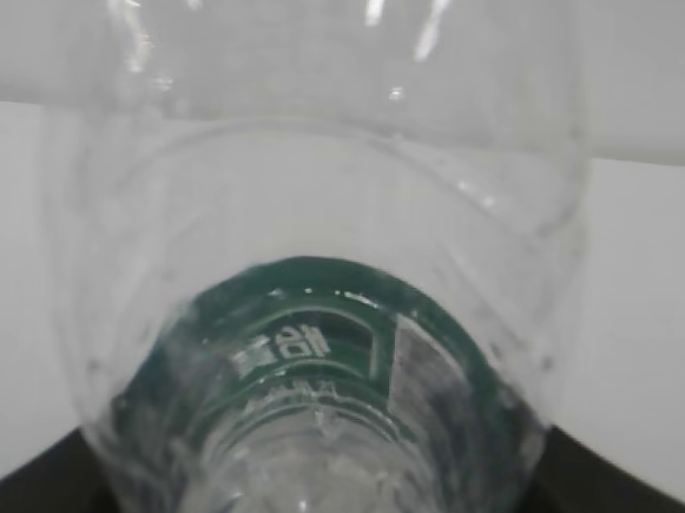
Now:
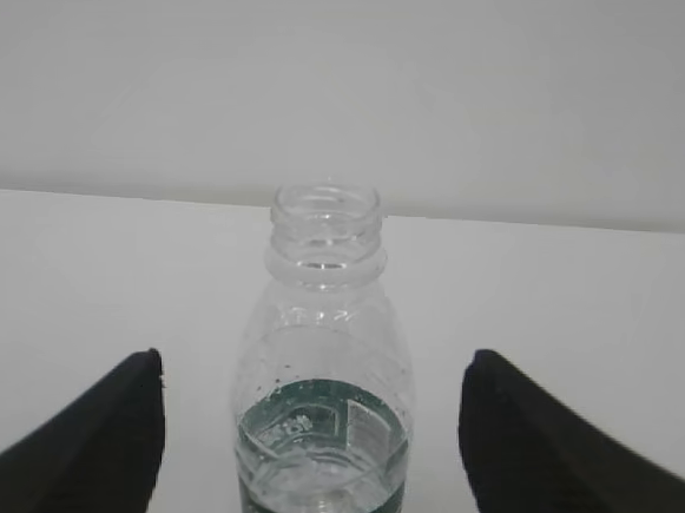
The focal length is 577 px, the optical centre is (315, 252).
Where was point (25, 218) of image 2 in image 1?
out of view
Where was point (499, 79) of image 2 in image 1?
out of view
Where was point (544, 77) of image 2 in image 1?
out of view
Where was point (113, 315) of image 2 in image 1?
out of view
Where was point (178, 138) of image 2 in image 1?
[86, 15]
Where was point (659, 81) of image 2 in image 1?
out of view
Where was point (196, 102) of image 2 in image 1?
out of view
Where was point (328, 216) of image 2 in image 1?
out of view
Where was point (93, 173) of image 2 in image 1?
out of view
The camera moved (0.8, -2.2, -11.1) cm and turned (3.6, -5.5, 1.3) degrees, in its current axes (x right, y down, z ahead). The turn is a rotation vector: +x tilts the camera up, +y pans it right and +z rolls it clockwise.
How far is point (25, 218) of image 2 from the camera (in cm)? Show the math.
Same point in image 1: out of view, so can't triangulate
Depth by eye ~ 46.9 cm
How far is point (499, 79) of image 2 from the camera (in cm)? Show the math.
Same point in image 1: out of view, so can't triangulate
Depth by eye ~ 42.2 cm
